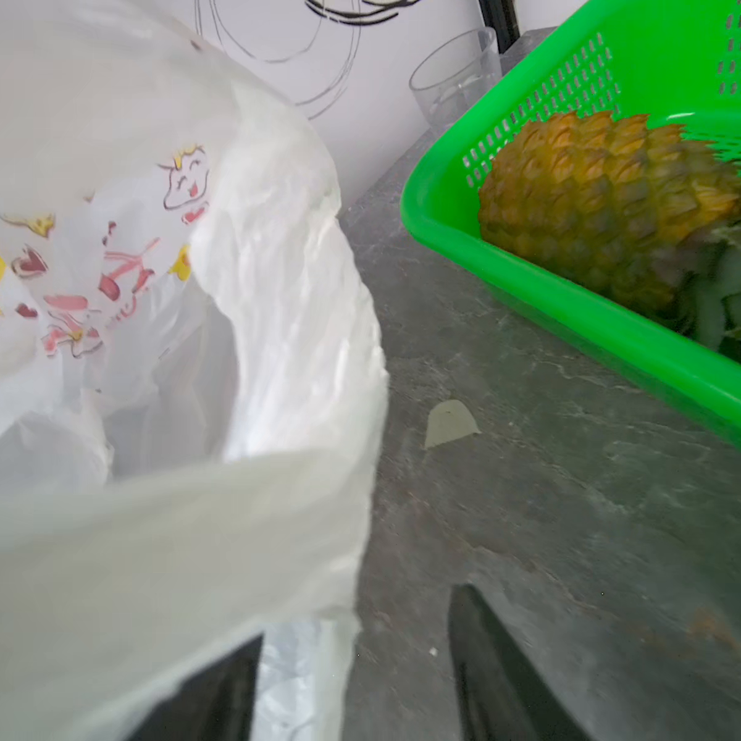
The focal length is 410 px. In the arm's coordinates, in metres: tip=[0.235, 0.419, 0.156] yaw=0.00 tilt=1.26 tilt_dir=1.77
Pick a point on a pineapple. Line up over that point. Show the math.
Pineapple: at (614, 202)
Where the gripper would land: (529, 688)
Gap right in the picture ≈ 0.105 m
Gap up in the picture ≈ 0.157 m
Picture right, in the arm's axes = (cos(yaw), sin(yaw)) = (cos(0.00), sin(0.00)) = (1.000, 0.000)
Picture up, in the arm's axes = (-sin(yaw), cos(yaw)) = (0.000, 1.000)
Move = gap right × picture right + gap up × picture up = 0.105 × (1.000, 0.000) + 0.157 × (0.000, 1.000) = (0.105, 0.157) m
Target = tip + move = (0.235, 0.419) + (0.105, 0.157) = (0.340, 0.576) m
Distance to move = √(0.105² + 0.157²) = 0.189 m
Lined up before the move (within 0.02 m)? 0.189 ≥ 0.02, so no
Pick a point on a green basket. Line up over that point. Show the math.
Green basket: at (709, 65)
Where the gripper would land: (529, 688)
Gap right in the picture ≈ 0.218 m
Gap up in the picture ≈ 0.315 m
Picture right, in the arm's axes = (cos(yaw), sin(yaw)) = (cos(0.00), sin(0.00)) = (1.000, 0.000)
Picture up, in the arm's axes = (-sin(yaw), cos(yaw)) = (0.000, 1.000)
Move = gap right × picture right + gap up × picture up = 0.218 × (1.000, 0.000) + 0.315 × (0.000, 1.000) = (0.218, 0.315) m
Target = tip + move = (0.235, 0.419) + (0.218, 0.315) = (0.453, 0.734) m
Distance to move = √(0.218² + 0.315²) = 0.383 m
Lined up before the move (within 0.02 m)? 0.383 ≥ 0.02, so no
